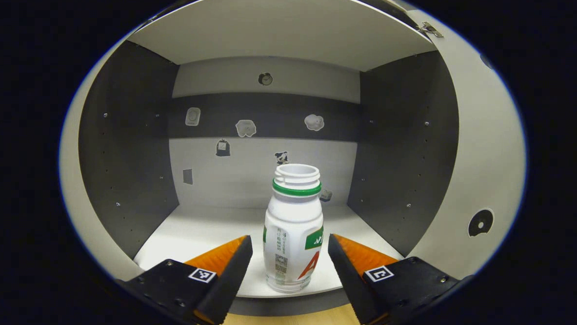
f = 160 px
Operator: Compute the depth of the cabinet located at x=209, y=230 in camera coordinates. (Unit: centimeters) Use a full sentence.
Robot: From where the picture was taken, the cabinet located at x=209, y=230 is about 27.3 cm away.
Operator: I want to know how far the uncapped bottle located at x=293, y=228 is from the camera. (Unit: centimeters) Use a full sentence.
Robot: From the lens, the uncapped bottle located at x=293, y=228 is about 10.5 cm away.
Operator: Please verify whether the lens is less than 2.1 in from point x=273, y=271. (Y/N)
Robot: N
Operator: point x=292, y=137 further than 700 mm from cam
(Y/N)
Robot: N
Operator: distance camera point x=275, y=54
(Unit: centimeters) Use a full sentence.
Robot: From where the picture was taken, point x=275, y=54 is about 28.9 cm away.
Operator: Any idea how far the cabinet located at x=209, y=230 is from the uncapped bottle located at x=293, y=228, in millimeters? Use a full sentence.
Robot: A straight line from the cabinet located at x=209, y=230 to the uncapped bottle located at x=293, y=228 would be 264 mm long.
